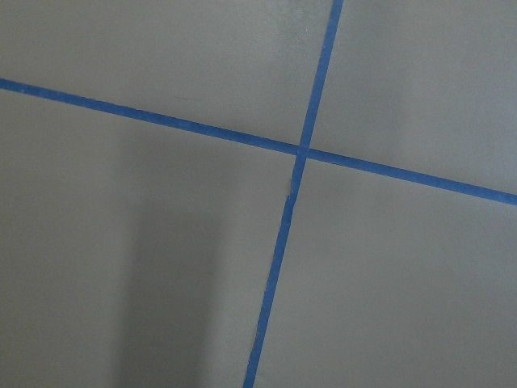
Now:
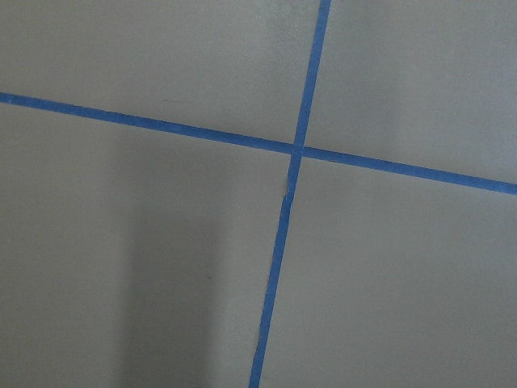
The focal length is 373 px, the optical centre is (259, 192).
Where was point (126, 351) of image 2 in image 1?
[125, 342]
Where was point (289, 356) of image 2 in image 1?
[285, 354]
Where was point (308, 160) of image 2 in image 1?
[312, 162]
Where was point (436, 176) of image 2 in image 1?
[437, 183]
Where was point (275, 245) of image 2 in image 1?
[277, 244]
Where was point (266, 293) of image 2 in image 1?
[266, 291]
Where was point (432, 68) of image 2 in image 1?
[438, 77]
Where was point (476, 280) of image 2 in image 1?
[472, 288]
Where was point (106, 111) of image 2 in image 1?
[116, 105]
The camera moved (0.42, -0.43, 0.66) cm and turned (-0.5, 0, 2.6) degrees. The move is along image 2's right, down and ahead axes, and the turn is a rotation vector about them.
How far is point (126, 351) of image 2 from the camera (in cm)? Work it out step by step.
Same point in image 1: (125, 342)
Lens distortion: small
Without the rotation = (125, 342) rotated by (0.5, 0, -2.6) degrees = (132, 344)
Shift in y = 344 - 351 = -7 px, too small to triangulate
Depth ≈ 36.8 cm
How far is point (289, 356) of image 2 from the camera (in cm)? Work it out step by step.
Same point in image 1: (285, 354)
Lens distortion: small
Without the rotation = (285, 354) rotated by (0.5, 0, -2.6) degrees = (292, 349)
Shift in y = 349 - 356 = -7 px, too small to triangulate
Depth ≈ 36.6 cm
